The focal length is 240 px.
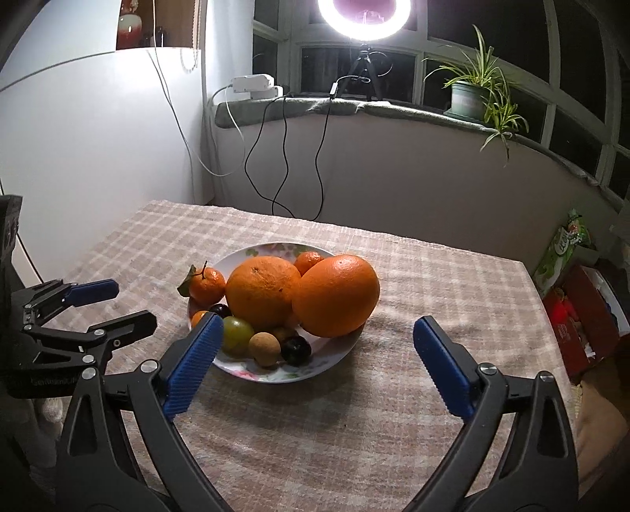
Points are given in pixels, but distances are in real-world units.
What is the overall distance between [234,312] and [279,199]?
547mm

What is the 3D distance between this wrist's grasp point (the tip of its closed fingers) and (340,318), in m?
0.053

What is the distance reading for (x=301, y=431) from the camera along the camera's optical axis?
0.151 meters

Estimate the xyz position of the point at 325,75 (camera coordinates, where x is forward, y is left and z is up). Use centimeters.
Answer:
(112.5, -5.2, 98.8)

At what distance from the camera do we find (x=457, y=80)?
0.441 m

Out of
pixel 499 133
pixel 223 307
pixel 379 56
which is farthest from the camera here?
pixel 379 56

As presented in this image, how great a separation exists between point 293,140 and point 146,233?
0.426m

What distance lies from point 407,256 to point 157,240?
0.411 metres

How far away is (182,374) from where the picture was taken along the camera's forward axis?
68mm

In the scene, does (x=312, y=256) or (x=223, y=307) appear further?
(x=312, y=256)

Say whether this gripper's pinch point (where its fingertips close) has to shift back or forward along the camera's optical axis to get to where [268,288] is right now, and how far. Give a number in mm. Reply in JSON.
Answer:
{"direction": "forward", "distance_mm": 73}

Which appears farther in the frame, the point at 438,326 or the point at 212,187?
the point at 212,187

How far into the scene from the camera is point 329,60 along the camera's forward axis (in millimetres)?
1066

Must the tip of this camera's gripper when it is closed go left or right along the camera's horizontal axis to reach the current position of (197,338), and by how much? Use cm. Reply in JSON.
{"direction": "left", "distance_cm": 5.0}

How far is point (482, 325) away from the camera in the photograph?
0.762 feet

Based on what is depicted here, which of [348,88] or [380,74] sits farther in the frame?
[380,74]

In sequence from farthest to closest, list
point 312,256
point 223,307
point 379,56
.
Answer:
point 379,56 > point 312,256 > point 223,307

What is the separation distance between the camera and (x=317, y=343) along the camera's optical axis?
0.694ft

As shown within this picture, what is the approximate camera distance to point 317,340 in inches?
8.52

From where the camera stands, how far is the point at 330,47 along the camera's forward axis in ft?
3.321

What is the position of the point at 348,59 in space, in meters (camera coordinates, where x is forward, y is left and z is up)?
(1.038, -0.178, 1.051)

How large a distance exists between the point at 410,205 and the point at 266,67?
3.354 feet

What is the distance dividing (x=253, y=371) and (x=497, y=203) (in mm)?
714

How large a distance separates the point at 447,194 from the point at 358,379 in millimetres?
565

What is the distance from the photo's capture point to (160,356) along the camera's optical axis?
19.2cm

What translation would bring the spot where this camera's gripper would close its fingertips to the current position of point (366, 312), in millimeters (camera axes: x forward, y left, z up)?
(54, -38, -14)

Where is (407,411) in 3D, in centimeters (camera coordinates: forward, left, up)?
(16.2, -7.7, -13.9)
